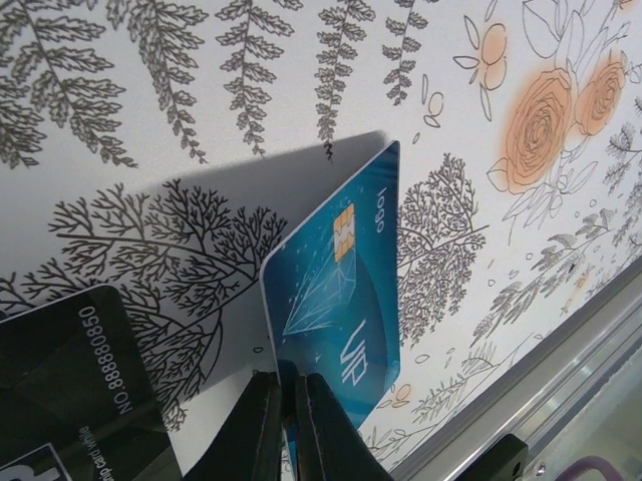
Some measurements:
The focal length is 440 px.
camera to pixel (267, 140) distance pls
Depth: 0.085 m.
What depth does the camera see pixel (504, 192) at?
It's about 0.150 m away.
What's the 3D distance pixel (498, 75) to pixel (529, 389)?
Estimated: 0.185 m.
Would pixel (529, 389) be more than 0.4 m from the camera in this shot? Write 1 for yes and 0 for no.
0
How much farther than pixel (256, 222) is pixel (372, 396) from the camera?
It's 0.044 m farther away.
